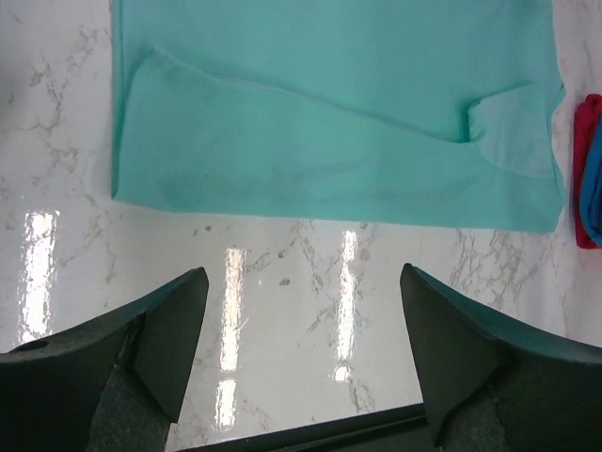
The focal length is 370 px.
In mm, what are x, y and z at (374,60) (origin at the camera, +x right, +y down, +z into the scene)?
(72, -175, 386)

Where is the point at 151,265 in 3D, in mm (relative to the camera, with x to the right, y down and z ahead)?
(-120, 29, 286)

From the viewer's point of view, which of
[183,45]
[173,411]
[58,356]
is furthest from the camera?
[183,45]

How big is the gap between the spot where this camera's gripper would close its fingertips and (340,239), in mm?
223

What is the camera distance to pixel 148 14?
0.282 metres

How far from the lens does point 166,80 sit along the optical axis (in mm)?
286

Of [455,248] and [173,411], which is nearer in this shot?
[173,411]

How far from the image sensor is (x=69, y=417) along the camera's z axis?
6.3 cm

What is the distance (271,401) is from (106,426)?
0.948ft

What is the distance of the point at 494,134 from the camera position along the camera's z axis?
0.480 metres

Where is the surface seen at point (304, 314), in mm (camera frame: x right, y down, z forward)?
(-2, 83, 352)

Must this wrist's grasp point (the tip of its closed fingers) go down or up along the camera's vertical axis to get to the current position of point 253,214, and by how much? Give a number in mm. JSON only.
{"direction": "up", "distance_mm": 30}

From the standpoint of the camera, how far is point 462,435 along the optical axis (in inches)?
3.50

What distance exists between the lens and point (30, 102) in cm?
24.8

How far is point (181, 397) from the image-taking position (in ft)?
0.383

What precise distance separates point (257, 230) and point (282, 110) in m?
0.112

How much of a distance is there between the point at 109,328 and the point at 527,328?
0.317 ft

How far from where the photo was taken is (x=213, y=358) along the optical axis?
311mm

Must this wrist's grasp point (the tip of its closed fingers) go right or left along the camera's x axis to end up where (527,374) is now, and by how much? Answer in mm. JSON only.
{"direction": "right", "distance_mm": 40}

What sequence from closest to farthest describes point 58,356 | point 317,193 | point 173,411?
point 58,356 < point 173,411 < point 317,193

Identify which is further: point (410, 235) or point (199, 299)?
point (410, 235)

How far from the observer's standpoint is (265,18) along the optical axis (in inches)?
12.90

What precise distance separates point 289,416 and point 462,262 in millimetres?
272

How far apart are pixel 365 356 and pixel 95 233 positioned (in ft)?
0.919

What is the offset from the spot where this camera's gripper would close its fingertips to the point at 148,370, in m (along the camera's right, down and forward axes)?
(-0.038, 0.017, -0.058)

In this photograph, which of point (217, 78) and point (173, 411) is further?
point (217, 78)

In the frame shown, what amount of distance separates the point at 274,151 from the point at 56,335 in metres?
0.271
